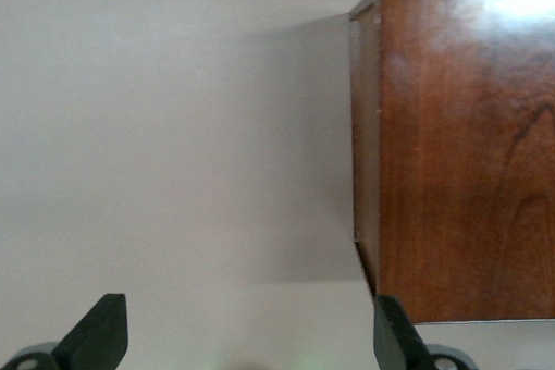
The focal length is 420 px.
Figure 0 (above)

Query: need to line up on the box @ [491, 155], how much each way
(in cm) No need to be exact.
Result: right: 22 cm, up: 4 cm
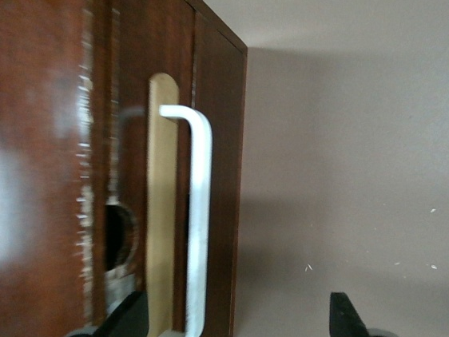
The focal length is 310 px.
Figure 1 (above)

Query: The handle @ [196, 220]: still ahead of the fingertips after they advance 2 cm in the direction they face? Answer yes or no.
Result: yes
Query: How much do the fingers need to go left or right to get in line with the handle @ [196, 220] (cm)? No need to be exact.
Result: left: 3 cm
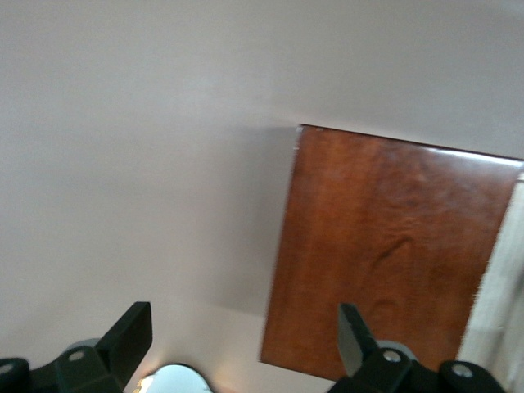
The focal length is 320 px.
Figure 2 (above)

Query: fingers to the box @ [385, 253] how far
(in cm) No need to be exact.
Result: 29 cm
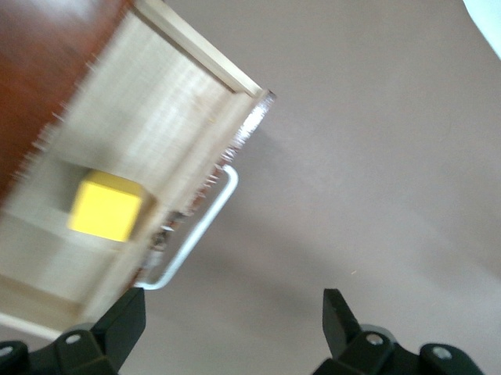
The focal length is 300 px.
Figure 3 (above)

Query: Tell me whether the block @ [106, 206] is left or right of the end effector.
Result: left
